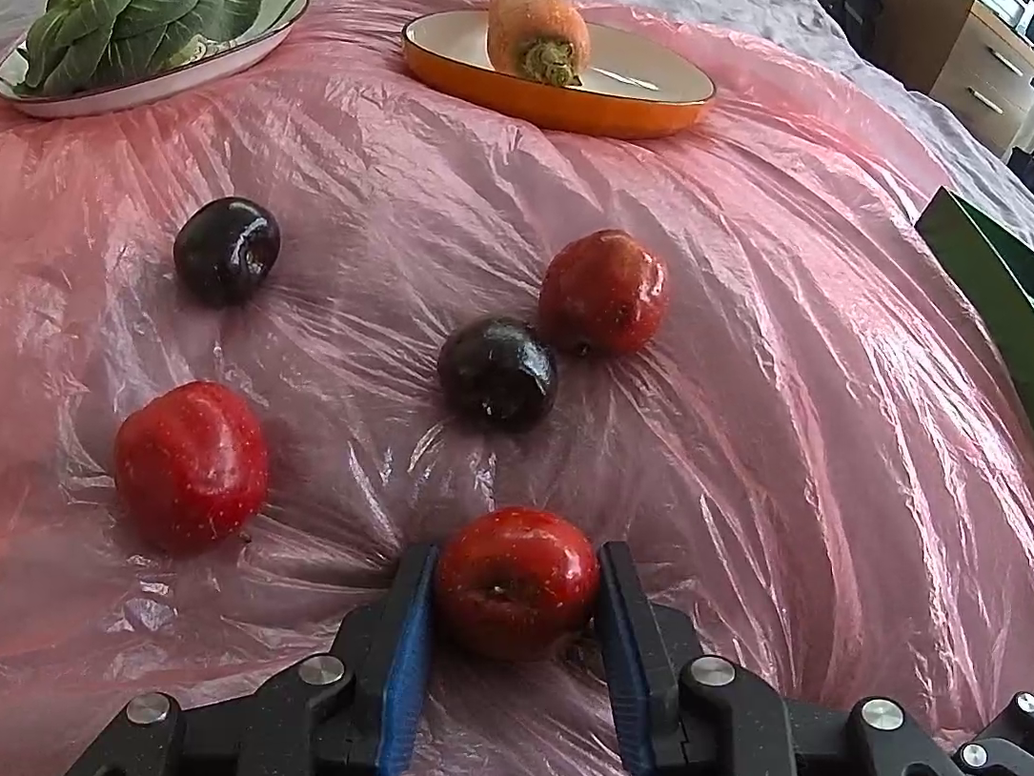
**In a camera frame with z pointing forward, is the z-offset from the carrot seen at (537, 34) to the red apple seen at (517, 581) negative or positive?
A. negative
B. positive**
A. negative

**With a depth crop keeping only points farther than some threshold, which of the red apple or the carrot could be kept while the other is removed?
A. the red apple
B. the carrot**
B. the carrot

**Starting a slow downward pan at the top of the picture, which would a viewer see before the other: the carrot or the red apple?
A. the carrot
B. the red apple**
A. the carrot

